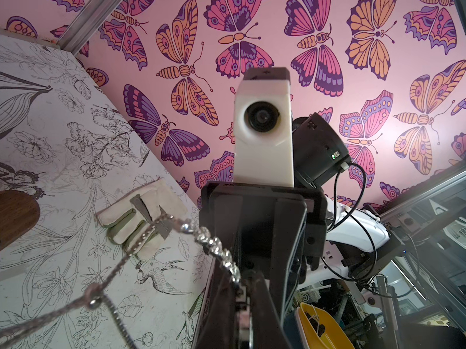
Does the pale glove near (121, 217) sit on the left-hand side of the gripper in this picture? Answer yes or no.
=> Yes
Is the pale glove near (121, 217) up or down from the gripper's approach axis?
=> down
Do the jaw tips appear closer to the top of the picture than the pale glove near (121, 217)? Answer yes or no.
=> No
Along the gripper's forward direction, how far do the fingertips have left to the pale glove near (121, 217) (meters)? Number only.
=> 0.265
